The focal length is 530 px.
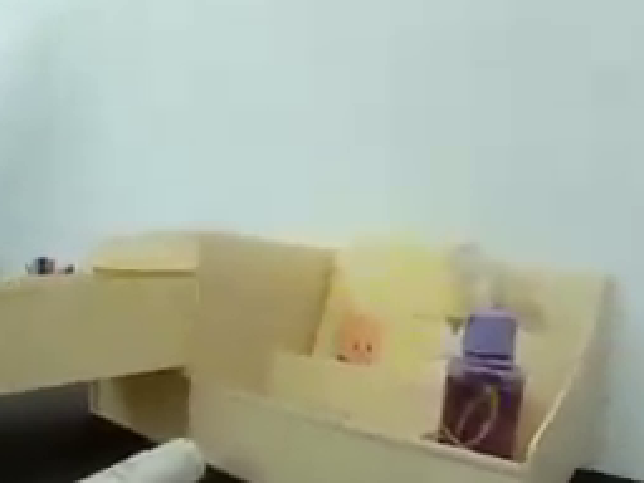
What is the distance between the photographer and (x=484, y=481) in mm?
200

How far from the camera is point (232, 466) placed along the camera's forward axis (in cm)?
29.0

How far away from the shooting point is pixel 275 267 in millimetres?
380

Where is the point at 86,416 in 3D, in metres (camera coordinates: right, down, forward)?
(-0.188, 0.140, 0.383)

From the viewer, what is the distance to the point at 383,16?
19.57 inches

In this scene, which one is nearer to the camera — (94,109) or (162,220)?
(162,220)

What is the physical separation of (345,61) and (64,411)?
0.425 metres

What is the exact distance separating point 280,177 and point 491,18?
27.6 centimetres

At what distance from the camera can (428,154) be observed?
0.464 meters

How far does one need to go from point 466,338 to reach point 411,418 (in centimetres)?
7.0

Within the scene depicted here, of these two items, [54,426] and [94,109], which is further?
[94,109]

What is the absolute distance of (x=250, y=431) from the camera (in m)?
0.284

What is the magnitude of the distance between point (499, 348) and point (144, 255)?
24.2 centimetres

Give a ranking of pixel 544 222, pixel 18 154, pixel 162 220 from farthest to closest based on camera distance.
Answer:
pixel 18 154
pixel 162 220
pixel 544 222

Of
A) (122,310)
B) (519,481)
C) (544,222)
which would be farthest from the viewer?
(544,222)

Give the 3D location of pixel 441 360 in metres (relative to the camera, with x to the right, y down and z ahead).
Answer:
(0.078, 0.072, 0.330)

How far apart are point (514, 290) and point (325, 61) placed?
30.0 centimetres

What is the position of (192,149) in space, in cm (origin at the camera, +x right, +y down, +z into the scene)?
(-15.9, -11.9, 65.7)

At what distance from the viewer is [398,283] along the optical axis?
0.377 m

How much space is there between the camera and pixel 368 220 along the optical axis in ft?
1.629

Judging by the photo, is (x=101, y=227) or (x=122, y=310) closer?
(x=122, y=310)

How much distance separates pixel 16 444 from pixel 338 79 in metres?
0.439

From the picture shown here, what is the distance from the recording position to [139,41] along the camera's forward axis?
0.753m
